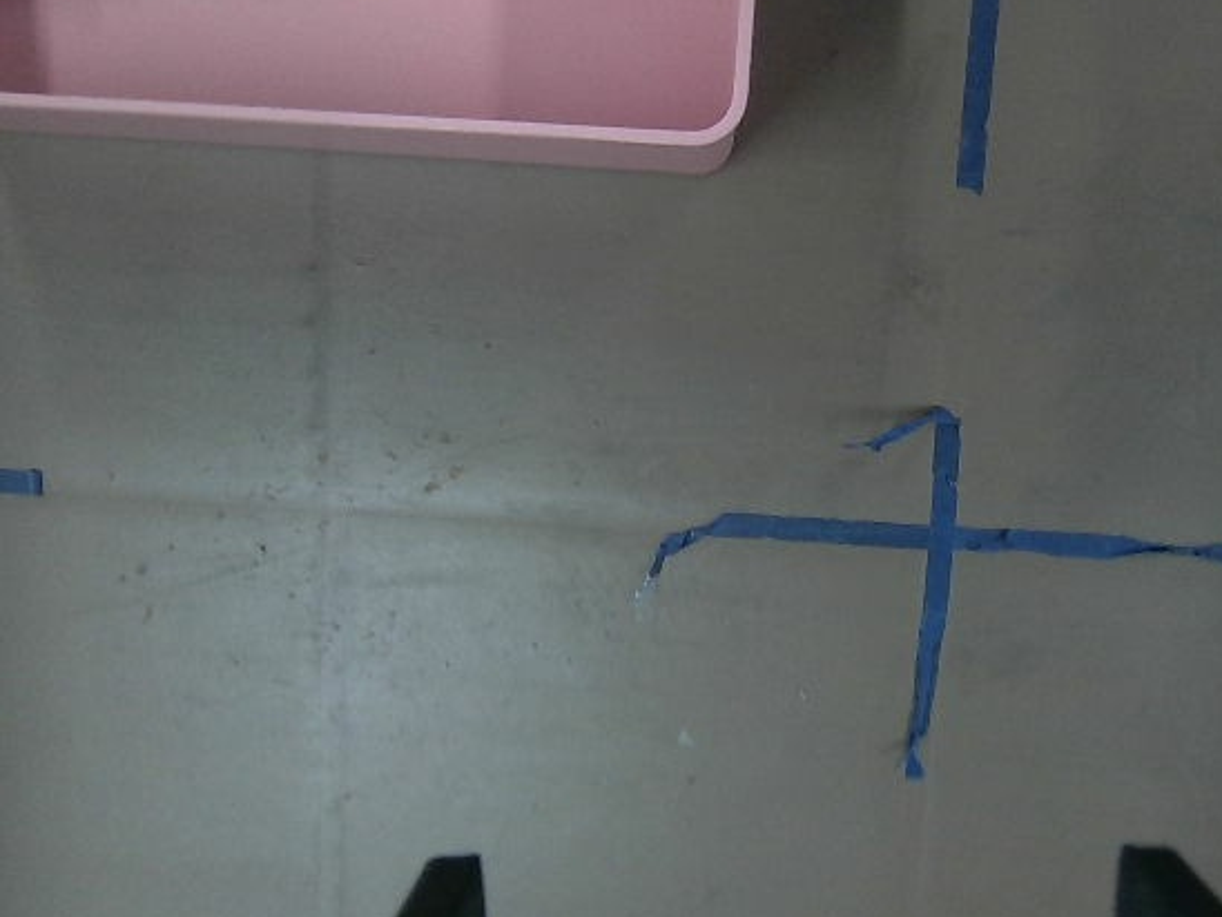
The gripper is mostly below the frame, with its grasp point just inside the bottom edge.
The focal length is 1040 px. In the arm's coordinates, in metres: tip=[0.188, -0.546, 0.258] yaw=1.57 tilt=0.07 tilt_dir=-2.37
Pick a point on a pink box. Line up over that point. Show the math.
Pink box: at (612, 65)
Spot straight below the gripper: (783, 602)
Offset right in the picture ≈ -0.061 m
Offset up in the picture ≈ 0.211 m
Picture right, in the arm's axes = (cos(yaw), sin(yaw)) = (cos(1.57), sin(1.57)) = (0.001, 1.000)
Picture up, in the arm's axes = (-sin(yaw), cos(yaw)) = (-1.000, 0.001)
Move = offset right * picture right + offset up * picture up = -0.061 * (0.001, 1.000) + 0.211 * (-1.000, 0.001) = (-0.211, -0.061) m
New position = tip + move = (0.188, -0.546) + (-0.211, -0.061) = (-0.023, -0.607) m
Length of the move = sqrt((-0.211)^2 + (-0.061)^2) = 0.220 m
Lined up to begin with (within 0.02 m)? 0.220 >= 0.02, so no
